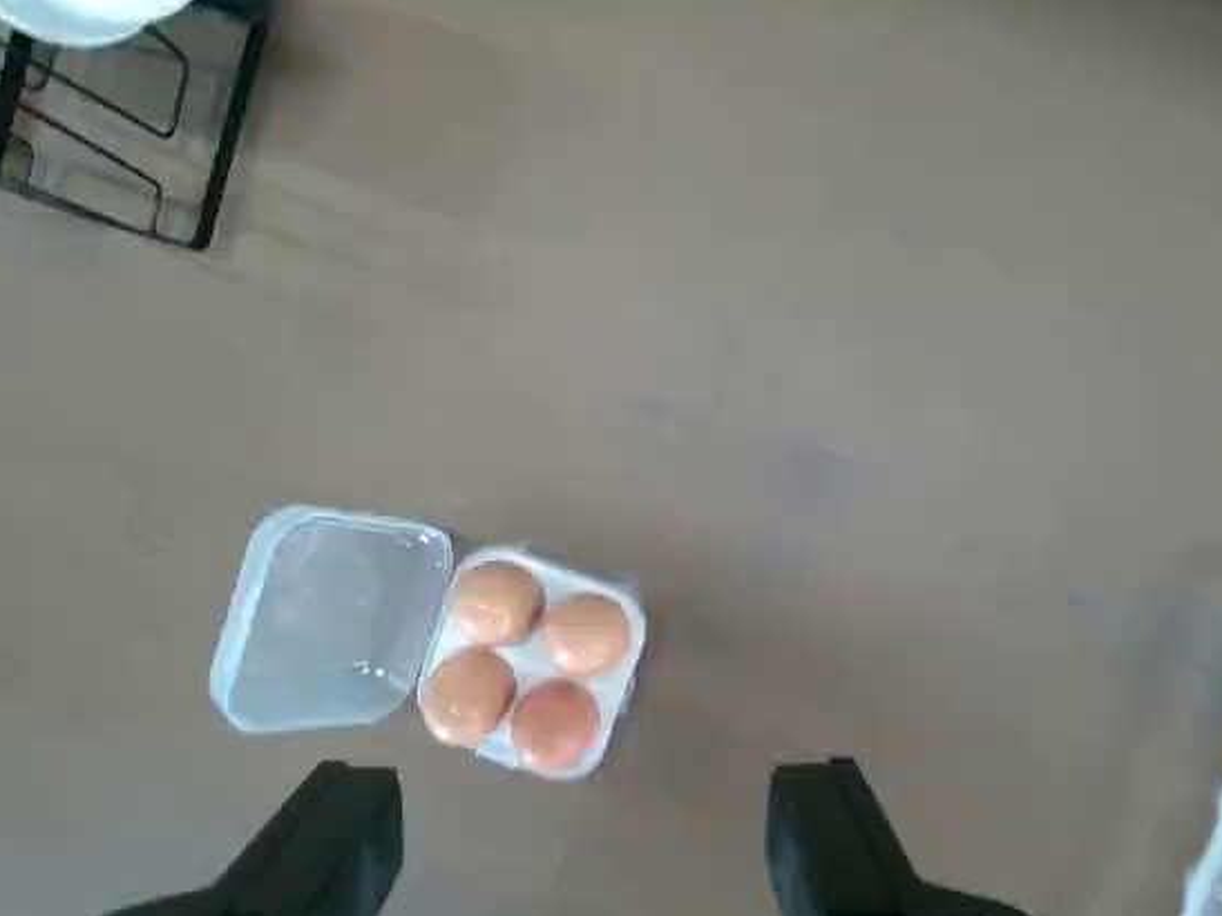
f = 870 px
Would a 3 in gap between the fingers be too small for the brown egg at x=468, y=698?
a) Yes
b) No
b
With the gripper camera view in mind, would the brown-orange egg at x=497, y=597 be wider than 0.9 in?
a) Yes
b) No
a
From the brown egg at x=468, y=698, in which camera directions and by how much does the brown-orange egg at x=497, y=597 lie? Left/right, up/down, forward/back please.
a) right by 0.6 in; up by 2.0 in; back by 0.3 in
b) right by 0.6 in; down by 2.0 in; back by 0.3 in
a
